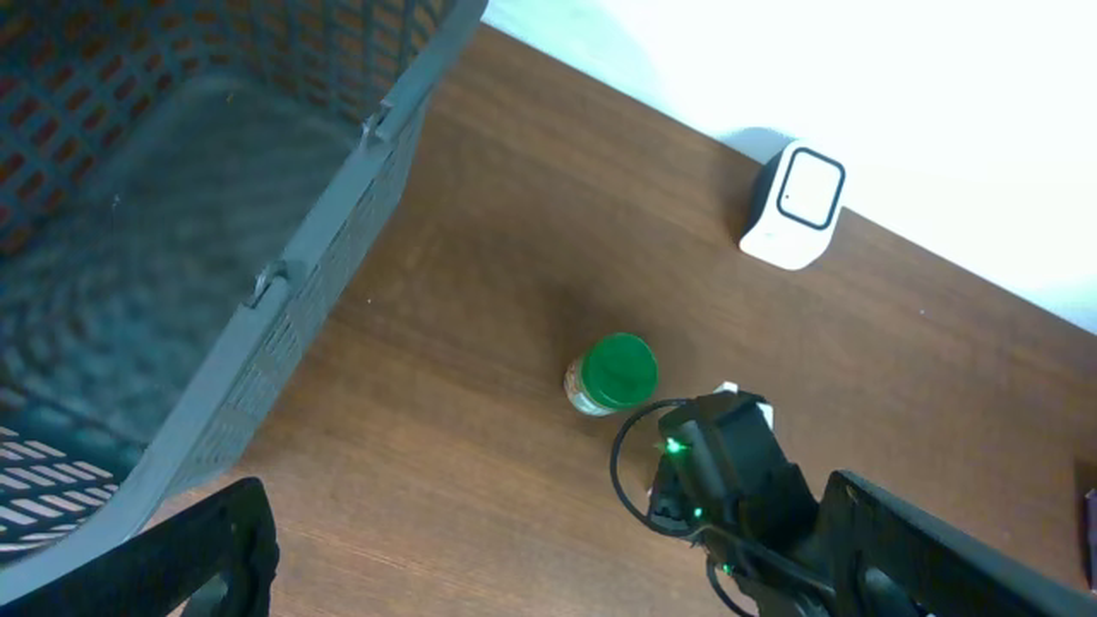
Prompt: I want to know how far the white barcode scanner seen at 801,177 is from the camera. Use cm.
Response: 64.0 cm.

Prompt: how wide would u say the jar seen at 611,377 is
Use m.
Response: 0.064 m.

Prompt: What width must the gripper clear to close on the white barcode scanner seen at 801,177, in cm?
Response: 9.7 cm.

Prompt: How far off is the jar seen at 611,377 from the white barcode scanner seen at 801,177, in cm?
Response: 34.8 cm.

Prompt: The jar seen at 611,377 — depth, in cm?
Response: 49.9 cm.

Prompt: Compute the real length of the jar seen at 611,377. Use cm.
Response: 9.2 cm.

